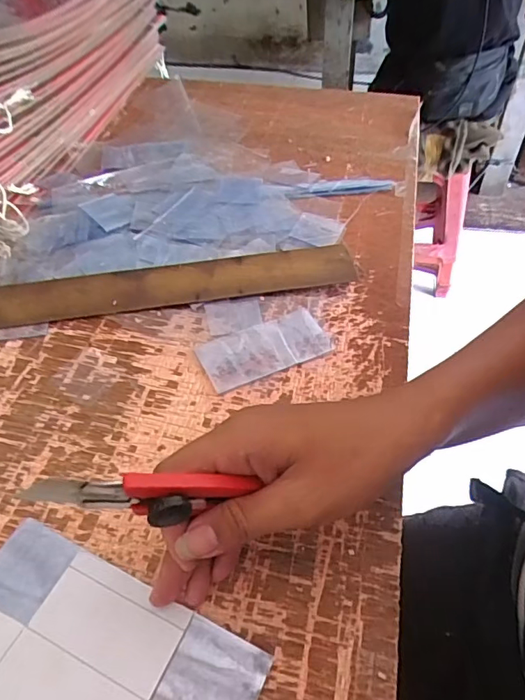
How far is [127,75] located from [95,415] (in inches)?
23.15

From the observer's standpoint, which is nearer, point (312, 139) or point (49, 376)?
point (49, 376)

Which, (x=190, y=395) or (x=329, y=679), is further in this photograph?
(x=190, y=395)

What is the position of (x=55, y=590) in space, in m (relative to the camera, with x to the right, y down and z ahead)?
(-0.117, 0.136, 0.278)

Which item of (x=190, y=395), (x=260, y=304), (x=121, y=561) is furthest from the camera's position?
(x=260, y=304)

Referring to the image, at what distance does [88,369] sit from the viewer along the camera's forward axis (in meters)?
0.392

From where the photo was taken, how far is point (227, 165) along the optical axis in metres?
0.582

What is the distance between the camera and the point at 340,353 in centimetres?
40.7

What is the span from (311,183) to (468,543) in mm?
412

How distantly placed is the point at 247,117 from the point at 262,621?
0.653 metres

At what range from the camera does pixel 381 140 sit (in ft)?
2.127

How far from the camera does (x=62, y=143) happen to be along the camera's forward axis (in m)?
0.617

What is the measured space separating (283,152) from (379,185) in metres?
0.134

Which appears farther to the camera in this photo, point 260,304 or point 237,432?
point 260,304

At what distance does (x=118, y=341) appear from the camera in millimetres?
413

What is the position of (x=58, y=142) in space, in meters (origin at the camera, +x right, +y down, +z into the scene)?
(-0.250, -0.254, 0.603)

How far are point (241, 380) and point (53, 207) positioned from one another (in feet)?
0.993

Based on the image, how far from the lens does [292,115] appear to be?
707 millimetres

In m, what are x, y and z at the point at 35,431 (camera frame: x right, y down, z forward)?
(-0.164, 0.059, 0.354)

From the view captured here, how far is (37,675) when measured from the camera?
0.251 m

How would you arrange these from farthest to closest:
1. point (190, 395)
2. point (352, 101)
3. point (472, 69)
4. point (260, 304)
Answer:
point (472, 69) > point (352, 101) > point (260, 304) > point (190, 395)

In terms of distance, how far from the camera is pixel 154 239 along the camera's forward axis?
0.484m

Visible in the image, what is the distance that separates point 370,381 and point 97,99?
547 mm
